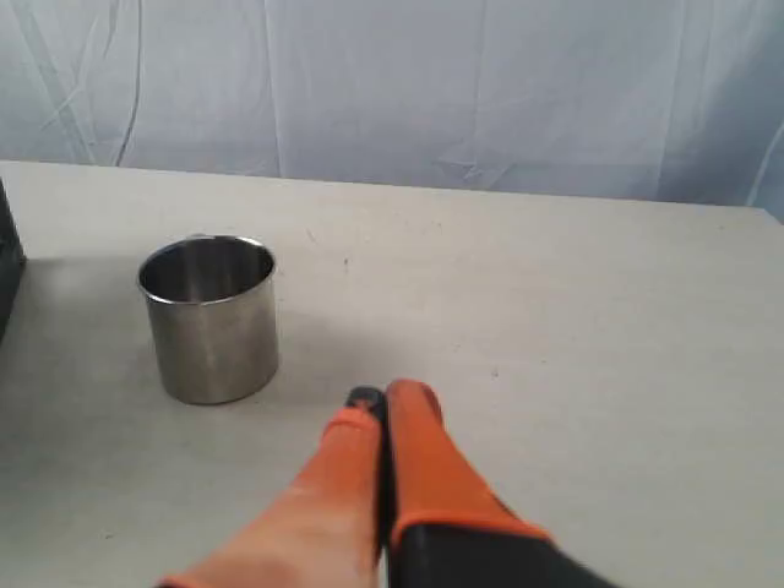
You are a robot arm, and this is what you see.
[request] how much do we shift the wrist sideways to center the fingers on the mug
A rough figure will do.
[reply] 0.10 m to the left, more or less.
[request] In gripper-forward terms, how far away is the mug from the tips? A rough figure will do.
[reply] About 0.22 m.
